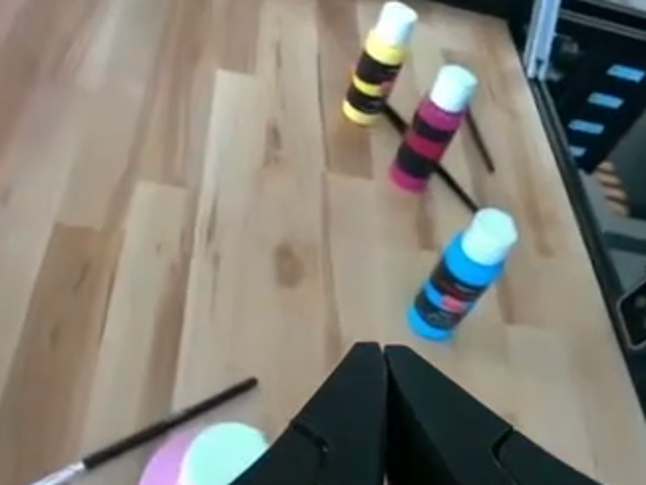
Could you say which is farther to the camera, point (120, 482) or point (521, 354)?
point (521, 354)

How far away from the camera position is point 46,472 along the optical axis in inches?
12.31

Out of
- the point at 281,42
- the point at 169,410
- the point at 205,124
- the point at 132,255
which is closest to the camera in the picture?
the point at 169,410

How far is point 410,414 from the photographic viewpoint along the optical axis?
0.258ft

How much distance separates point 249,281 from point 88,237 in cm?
10.6

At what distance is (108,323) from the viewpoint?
0.374 m

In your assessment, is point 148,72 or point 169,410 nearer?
point 169,410

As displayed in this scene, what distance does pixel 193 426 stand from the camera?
34.7cm

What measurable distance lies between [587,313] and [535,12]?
374mm

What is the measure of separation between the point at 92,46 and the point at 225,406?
331 mm

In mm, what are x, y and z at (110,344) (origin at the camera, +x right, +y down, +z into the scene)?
(-122, 59, 366)

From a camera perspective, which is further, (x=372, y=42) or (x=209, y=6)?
(x=209, y=6)

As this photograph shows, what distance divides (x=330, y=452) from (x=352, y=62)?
1.913 ft

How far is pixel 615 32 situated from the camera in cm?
78.4

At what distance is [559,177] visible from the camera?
0.590 meters

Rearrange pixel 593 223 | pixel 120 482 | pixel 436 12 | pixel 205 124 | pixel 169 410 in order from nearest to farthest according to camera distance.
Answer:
pixel 120 482 < pixel 169 410 < pixel 205 124 < pixel 593 223 < pixel 436 12

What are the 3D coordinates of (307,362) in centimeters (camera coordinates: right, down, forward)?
(-1.0, 7.4, 39.3)

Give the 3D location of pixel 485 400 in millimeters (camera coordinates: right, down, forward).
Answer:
(105, 102, 411)

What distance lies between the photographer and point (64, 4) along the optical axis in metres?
0.556

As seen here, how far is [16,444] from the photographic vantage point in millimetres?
317

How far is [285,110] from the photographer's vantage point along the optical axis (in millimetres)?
544

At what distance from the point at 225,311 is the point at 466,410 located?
0.333 metres

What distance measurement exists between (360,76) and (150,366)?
294 millimetres
